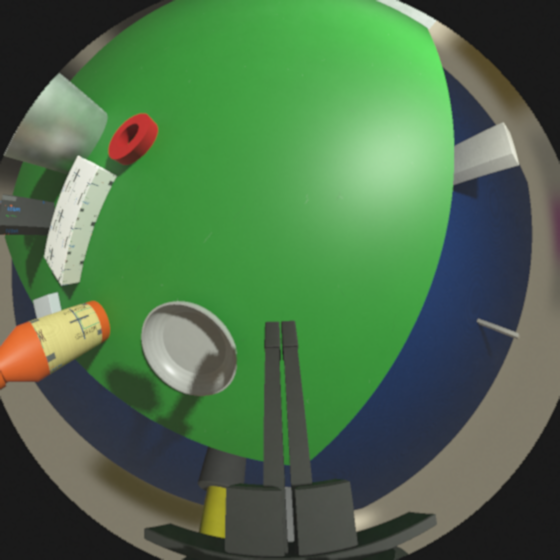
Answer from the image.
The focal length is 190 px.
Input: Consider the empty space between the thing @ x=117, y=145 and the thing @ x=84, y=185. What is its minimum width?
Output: 1.5 centimetres
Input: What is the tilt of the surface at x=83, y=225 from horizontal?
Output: 90 deg
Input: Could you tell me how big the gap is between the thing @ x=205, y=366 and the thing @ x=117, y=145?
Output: 16.1 centimetres
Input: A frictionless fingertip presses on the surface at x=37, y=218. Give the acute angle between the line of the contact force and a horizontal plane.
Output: 0 deg
